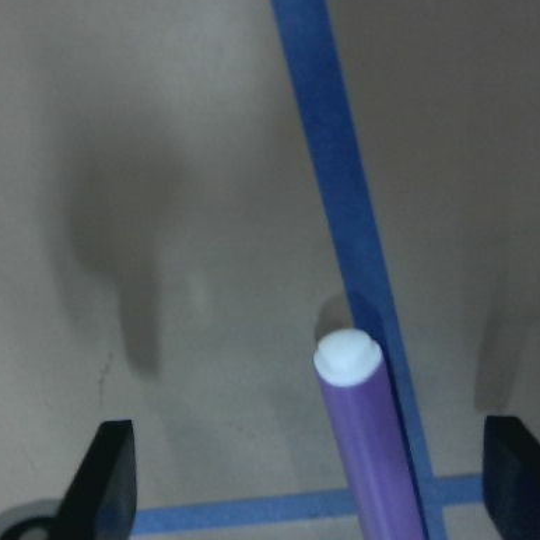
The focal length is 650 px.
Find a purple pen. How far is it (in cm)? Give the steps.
Position in the image: (350, 364)
Opposite edges: (338, 446), (400, 429)
Size in pixels = sqrt((400 - 338)**2 + (446 - 429)**2) = 64 px
Real size ~ 1.5 cm
Distance = focal length * real size / size in pixels = 650 * 1.5 / 64 = 15.2 cm
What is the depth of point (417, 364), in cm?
15.4
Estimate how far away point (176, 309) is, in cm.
15.4
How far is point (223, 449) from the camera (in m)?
0.171
